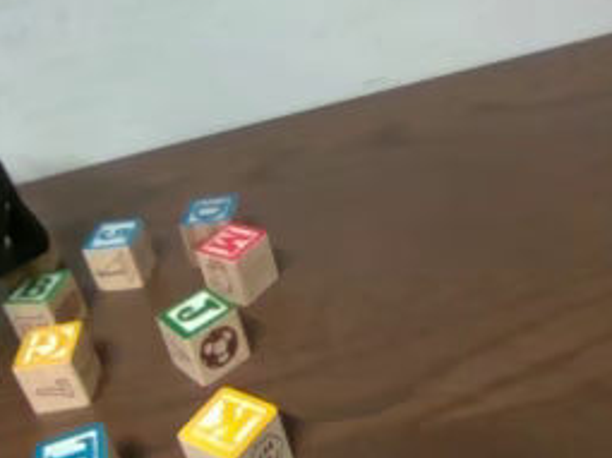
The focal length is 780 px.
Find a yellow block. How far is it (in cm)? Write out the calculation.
Location: (226, 428)
Edges: (205, 449), (252, 398)
Apparent size = √((252 − 205)² + (449 − 398)²) = 69 px
True size ≈ 2.7 cm
Distance from the camera = focal length × true size / apparent size = 780 × 2.7 / 69 = 30.5 cm
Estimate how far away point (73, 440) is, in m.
0.313
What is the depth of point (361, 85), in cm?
62.2
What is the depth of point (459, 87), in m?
0.590
